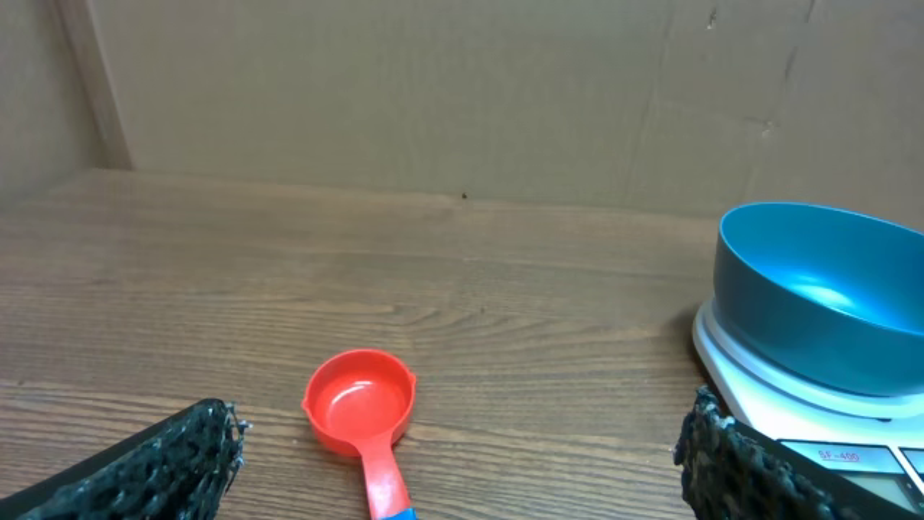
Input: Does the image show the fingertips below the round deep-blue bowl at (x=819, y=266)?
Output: Yes.
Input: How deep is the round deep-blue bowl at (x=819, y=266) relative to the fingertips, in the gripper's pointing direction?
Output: 27 cm.
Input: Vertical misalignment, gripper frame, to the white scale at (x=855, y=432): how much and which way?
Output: Down: 14 cm.
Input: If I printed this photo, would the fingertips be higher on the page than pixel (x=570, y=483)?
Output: Yes.
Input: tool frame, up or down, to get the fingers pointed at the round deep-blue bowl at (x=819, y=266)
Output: Down.
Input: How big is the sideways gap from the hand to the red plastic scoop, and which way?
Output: Left: 7 cm.
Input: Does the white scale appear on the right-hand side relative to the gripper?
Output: Yes.
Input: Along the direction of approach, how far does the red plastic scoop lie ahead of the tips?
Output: 15 cm.
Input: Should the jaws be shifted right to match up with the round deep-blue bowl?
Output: Yes.
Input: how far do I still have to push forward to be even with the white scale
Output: 14 cm.
